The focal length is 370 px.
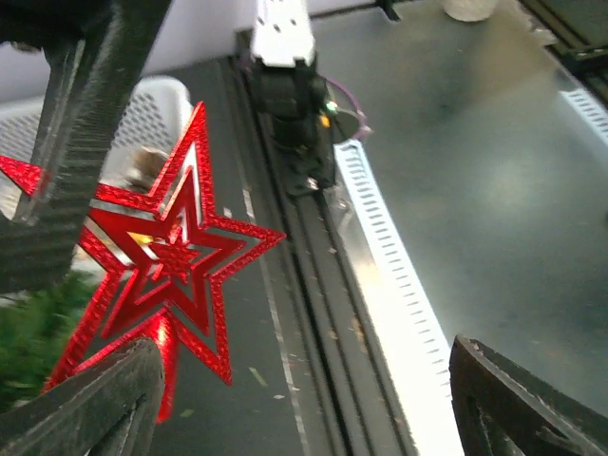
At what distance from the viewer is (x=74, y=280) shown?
22.8 centimetres

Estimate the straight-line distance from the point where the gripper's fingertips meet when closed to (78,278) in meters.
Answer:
0.195

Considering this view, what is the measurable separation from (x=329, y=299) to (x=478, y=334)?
0.166m

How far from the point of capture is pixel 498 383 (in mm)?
73

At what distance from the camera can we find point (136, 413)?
8.5 centimetres

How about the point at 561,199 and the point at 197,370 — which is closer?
the point at 197,370

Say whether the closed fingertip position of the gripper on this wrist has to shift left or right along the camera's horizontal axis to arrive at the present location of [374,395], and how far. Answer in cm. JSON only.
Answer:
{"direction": "right", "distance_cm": 7.0}

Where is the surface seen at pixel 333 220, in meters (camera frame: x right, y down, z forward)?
(0.036, -0.013, 0.486)

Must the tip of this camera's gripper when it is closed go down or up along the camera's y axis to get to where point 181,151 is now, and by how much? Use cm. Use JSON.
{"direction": "up", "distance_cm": 5.6}

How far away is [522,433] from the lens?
0.066m

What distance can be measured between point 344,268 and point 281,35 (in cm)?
26.7

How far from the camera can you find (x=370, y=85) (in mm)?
611

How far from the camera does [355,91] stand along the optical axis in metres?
0.607

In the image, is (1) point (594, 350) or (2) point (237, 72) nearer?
(1) point (594, 350)

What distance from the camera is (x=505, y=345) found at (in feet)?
1.294

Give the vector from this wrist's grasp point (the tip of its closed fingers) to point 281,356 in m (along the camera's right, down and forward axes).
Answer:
(-0.027, 0.104, 0.309)

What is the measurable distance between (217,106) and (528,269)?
509 mm

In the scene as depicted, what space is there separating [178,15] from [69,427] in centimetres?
75.7

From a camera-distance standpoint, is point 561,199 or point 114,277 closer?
point 114,277

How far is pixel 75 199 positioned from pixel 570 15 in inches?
34.64

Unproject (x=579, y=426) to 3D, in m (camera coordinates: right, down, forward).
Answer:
(0.041, 0.029, 0.055)

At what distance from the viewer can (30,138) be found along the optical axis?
499 mm

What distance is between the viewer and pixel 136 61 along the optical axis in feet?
0.272

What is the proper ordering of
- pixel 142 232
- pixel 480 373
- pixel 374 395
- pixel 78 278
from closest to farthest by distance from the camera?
pixel 480 373
pixel 142 232
pixel 78 278
pixel 374 395

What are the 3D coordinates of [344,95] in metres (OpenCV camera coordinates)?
(0.062, -0.218, 0.603)

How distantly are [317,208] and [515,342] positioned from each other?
10.85 inches

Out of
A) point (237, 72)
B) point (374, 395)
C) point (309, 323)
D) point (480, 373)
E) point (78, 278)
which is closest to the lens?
point (480, 373)
